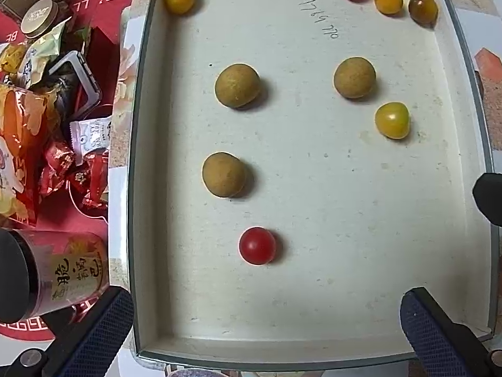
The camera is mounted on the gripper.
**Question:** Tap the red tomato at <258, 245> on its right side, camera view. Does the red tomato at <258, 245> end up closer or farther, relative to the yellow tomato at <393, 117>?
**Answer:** Farther.

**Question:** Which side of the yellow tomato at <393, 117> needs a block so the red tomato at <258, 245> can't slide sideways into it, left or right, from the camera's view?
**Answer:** Left.

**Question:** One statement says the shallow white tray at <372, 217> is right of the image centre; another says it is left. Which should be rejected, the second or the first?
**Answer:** The second.

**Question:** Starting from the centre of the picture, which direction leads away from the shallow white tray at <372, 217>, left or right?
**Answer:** Left.

